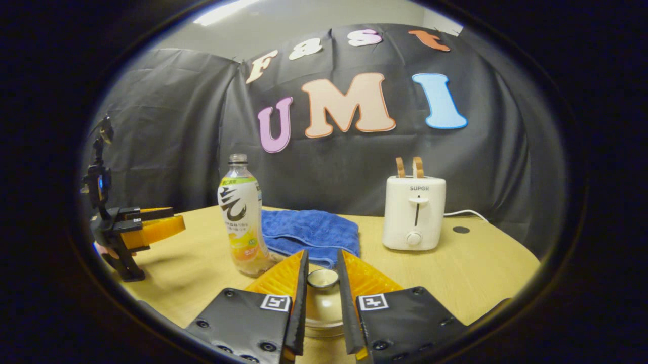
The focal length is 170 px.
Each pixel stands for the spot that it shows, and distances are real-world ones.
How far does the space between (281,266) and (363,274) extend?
0.192 ft

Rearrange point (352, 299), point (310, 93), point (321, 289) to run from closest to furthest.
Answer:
point (352, 299)
point (321, 289)
point (310, 93)

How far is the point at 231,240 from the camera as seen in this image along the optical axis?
0.218m

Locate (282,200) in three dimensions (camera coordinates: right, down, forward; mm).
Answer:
(-230, 93, 857)

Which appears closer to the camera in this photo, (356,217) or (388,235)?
(388,235)

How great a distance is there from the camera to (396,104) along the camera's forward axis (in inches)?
22.07

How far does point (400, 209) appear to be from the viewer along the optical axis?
0.320 m

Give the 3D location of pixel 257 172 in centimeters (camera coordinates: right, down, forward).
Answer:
(-39.8, -9.0, 90.7)

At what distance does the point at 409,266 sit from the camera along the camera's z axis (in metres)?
0.253

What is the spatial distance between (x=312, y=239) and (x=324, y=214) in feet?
0.439

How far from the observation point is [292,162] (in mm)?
793

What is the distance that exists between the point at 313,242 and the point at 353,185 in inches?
16.47

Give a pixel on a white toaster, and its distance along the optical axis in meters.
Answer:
(413, 212), 0.302 meters

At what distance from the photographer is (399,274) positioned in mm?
231

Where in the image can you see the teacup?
(321, 308)

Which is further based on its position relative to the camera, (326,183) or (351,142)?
(326,183)

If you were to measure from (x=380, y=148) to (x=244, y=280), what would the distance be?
2.168 feet

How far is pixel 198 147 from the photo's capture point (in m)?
0.757

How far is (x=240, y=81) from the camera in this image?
35.61 inches
